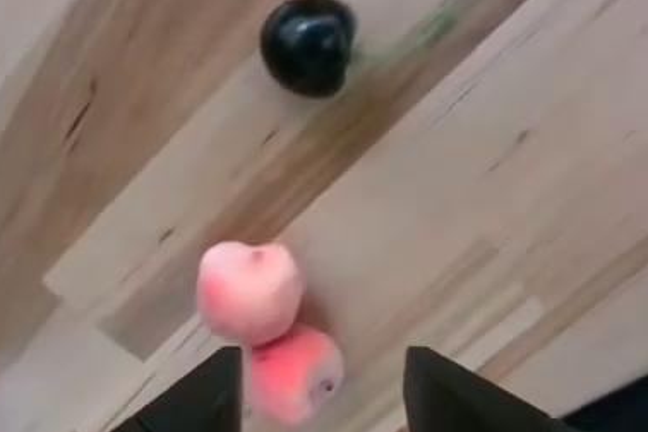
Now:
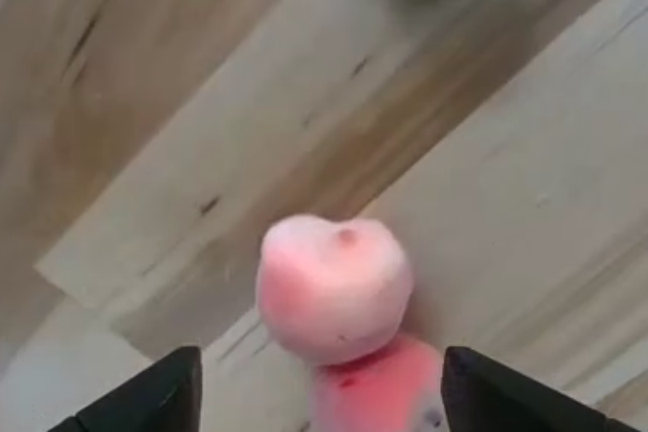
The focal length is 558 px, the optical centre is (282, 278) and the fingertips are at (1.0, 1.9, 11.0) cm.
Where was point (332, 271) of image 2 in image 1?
[247, 279]
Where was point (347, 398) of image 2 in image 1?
[262, 370]
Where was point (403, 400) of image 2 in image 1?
[302, 370]
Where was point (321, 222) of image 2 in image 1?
[242, 245]
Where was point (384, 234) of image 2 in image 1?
[284, 253]
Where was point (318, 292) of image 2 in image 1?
[237, 294]
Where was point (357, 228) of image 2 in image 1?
[265, 250]
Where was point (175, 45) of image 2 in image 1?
[140, 125]
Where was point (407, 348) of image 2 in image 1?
[304, 334]
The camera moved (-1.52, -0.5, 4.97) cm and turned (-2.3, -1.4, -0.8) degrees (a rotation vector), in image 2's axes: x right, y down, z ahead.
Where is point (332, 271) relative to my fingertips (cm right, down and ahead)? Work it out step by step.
Same point in image 1: (247, 279)
Lens distortion: small
Corrected for the turn = (247, 279) rotated by (2.3, 1.4, 0.8) degrees = (261, 256)
Disparity in x = 261 - 332 = -71 px
Pixels from centre = 261 - 282 = -21 px
Depth = (focal length * move right - pixels from centre * move ahead) / disparity = (558 * (-1.52) - (-21) * 4.97) / (-71) = (-848.16 - (-104.37)) / (-71) = -743.79 / (-71) = 10.5 cm
Right of the camera = (x - centre x) * depth / focal length = (332 - 282) * 10.5 / 558 = 0.9 cm
Down from the camera = (y - centre y) * depth / focal length = (271 - 278) * 10.5 / 558 = -0.1 cm
From the fingertips = (right, down, depth) - fingertips = (0.9, -0.1, 10.5) - (1.0, 1.9, 11.0) = (-0.1, -2.0, -0.5) cm
Between the fingers? no
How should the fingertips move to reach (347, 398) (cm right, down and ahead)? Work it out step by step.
Same point in image 1: (262, 370)
Lens distortion: small
Corrected for the turn = (262, 370) rotated by (2.3, 1.4, 0.8) degrees = (275, 347)
Disparity in x = 275 - 347 = -72 px
Pixels from centre = 275 - 282 = -7 px
Depth = (focal length * move right - pixels from centre * move ahead) / disparity = (558 * (-1.52) - (-7) * 4.97) / (-72) = (-848.16 - (-34.79)) / (-72) = -813.37 / (-72) = 11.3 cm
Right of the camera = (x - centre x) * depth / focal length = (347 - 282) * 11.3 / 558 = 1.3 cm
Down from the camera = (y - centre y) * depth / focal length = (398 - 278) * 11.3 / 558 = 2.4 cm
From the fingertips = (right, down, depth) - fingertips = (1.3, 2.4, 11.3) - (1.0, 1.9, 11.0) = (0.3, 0.5, 0.3) cm
Between the fingers? yes
